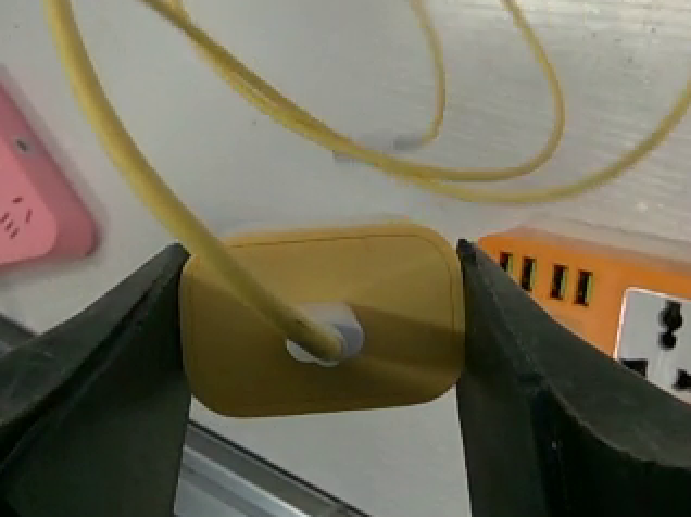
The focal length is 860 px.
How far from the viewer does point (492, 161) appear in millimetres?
360

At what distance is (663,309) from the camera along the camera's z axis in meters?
0.298

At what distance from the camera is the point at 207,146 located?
0.451 m

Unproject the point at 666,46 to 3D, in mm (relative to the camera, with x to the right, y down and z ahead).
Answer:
(121, -80, 315)

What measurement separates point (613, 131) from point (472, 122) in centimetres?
6.1

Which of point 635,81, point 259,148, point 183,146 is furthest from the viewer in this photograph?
point 183,146

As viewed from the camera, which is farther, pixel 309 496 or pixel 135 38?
pixel 135 38

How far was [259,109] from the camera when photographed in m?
0.428

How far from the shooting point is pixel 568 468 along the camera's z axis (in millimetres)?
66

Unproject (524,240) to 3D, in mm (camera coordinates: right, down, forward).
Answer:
(68, -7, 325)

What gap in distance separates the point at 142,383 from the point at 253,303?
2.1 centimetres

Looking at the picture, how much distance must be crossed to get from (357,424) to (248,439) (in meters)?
0.071

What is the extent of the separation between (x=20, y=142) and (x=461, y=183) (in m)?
0.286

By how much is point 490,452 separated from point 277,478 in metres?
0.355

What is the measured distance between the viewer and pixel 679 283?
295mm

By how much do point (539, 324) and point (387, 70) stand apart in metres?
0.292

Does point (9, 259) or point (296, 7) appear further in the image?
point (9, 259)

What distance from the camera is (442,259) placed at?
0.426 feet

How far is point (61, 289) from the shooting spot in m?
0.530

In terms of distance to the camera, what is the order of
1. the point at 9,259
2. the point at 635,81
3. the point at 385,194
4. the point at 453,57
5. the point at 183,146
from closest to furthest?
1. the point at 635,81
2. the point at 453,57
3. the point at 385,194
4. the point at 183,146
5. the point at 9,259

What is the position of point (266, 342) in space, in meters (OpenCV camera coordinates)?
(-0.012, 0.012, 0.130)

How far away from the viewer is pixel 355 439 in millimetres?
417

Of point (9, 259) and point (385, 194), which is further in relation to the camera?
point (9, 259)
